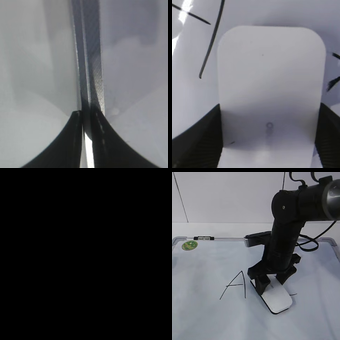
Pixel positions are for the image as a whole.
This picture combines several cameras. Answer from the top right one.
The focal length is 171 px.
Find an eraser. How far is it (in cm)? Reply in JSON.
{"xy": [270, 77], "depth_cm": 10.1}
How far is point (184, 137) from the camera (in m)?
0.08
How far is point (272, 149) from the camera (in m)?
0.11
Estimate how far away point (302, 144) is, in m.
0.11
